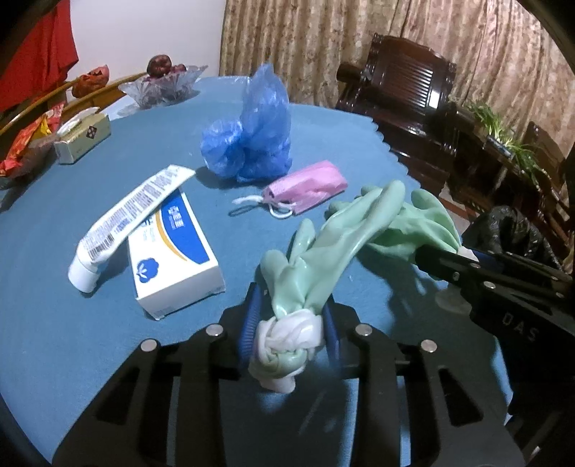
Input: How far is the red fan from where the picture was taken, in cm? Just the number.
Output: not in frame
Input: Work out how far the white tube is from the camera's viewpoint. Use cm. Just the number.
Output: 13.6
